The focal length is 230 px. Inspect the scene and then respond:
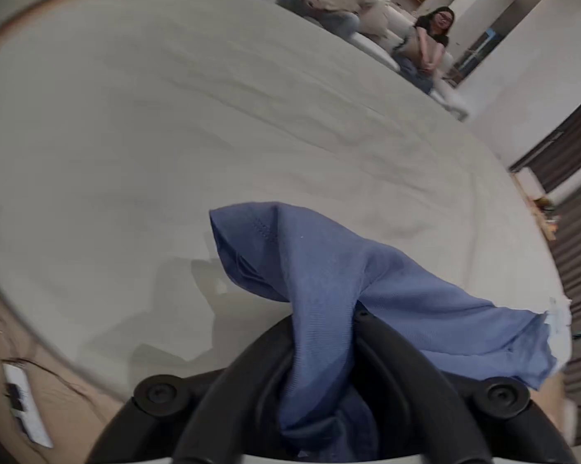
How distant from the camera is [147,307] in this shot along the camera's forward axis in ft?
0.505

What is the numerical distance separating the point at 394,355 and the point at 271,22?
0.762 metres

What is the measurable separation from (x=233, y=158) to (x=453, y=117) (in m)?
1.141

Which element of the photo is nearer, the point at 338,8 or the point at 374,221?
the point at 374,221

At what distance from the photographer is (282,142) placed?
0.275m

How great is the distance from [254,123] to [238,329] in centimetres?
23.2

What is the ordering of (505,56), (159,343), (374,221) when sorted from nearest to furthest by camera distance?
(159,343) < (374,221) < (505,56)

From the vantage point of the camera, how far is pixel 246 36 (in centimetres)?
38.1

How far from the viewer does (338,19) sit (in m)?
1.145

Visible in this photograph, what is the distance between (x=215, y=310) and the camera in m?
0.174

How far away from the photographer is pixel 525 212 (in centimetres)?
70.5

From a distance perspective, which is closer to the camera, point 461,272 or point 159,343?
point 159,343

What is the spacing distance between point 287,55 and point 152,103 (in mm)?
329

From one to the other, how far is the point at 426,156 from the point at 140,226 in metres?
0.516

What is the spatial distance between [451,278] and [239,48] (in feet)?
1.764

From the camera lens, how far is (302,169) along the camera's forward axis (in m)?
0.269

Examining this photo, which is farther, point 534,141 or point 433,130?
point 534,141

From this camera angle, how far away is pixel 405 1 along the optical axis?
2.926 metres

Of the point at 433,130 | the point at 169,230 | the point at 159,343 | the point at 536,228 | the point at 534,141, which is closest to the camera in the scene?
the point at 159,343

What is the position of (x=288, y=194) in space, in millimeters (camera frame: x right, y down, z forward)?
(-3, -39, 245)

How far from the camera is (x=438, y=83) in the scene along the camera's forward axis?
1.692 meters

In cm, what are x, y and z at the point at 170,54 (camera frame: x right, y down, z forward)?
(-20.4, -26.2, 26.7)

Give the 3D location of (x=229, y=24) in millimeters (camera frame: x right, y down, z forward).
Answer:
(-165, -455, 381)
